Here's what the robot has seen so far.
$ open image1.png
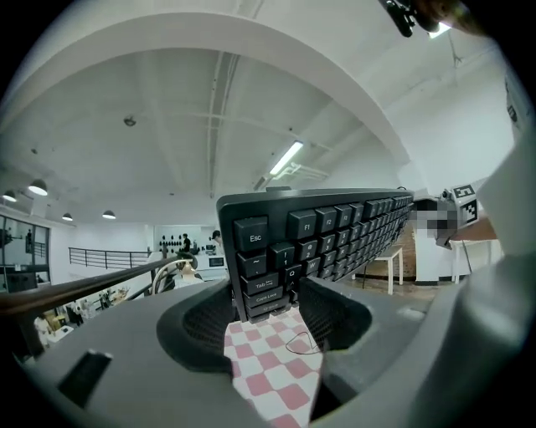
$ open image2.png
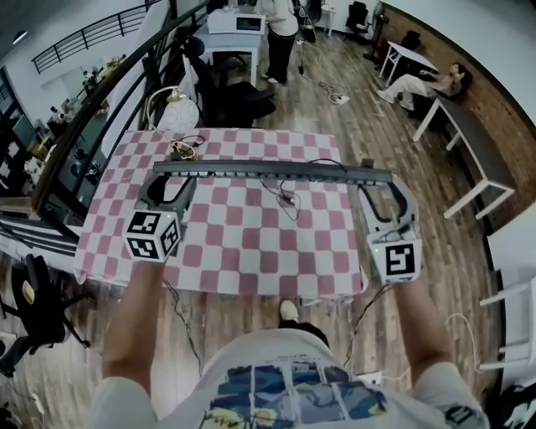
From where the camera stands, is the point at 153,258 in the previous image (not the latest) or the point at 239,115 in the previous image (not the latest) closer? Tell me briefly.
The point at 239,115 in the previous image (not the latest).
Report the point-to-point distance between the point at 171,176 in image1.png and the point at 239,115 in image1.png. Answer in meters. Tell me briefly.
3.1 m
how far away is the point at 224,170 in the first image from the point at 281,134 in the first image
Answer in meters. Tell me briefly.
Just about 2.1 m.
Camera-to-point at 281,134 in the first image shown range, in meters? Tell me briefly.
About 2.6 m.
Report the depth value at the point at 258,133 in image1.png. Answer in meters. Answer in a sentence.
It's roughly 2.6 m from the lens.
